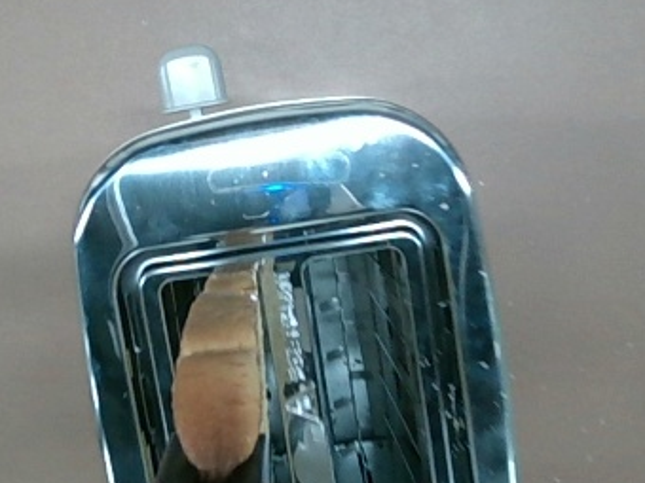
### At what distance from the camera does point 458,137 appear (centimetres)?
44.5

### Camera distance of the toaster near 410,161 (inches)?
10.3

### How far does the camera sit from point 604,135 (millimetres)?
450

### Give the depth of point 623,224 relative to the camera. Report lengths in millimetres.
460

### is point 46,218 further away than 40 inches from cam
No.

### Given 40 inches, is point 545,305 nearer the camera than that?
Yes.

